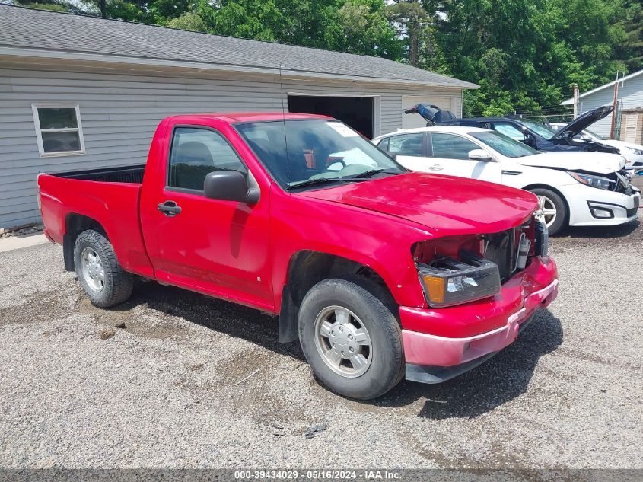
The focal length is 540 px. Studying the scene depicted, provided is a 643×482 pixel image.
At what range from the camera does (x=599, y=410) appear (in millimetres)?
3293

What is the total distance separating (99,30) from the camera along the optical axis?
1294 centimetres

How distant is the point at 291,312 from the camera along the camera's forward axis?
381cm

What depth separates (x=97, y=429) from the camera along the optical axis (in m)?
3.36

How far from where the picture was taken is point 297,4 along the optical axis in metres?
32.0

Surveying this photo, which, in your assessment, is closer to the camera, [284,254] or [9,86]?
[284,254]

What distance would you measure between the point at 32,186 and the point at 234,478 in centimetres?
931

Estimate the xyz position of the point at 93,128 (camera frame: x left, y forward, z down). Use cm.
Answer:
(470, 1116, -232)

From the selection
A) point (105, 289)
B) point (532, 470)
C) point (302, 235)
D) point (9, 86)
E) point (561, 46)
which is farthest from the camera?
point (561, 46)

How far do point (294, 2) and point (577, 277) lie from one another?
3001 cm

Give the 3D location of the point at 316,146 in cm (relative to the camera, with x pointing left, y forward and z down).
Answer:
(4, 435, -76)

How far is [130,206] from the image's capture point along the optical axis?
4746mm

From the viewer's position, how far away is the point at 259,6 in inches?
1217

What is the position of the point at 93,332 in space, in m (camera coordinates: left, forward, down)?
(2.08, 4.94, 0.83)

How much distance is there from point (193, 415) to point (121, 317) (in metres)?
2.16

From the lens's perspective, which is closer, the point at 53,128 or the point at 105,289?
the point at 105,289

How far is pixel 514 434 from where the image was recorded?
10.2 ft

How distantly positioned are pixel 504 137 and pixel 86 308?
6.73m

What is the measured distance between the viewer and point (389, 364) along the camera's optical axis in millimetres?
3238

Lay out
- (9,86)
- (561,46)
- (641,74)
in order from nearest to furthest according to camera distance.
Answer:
(9,86) → (641,74) → (561,46)

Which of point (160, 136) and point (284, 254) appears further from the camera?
point (160, 136)

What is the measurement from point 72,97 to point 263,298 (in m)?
8.71

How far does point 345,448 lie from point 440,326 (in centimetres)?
87
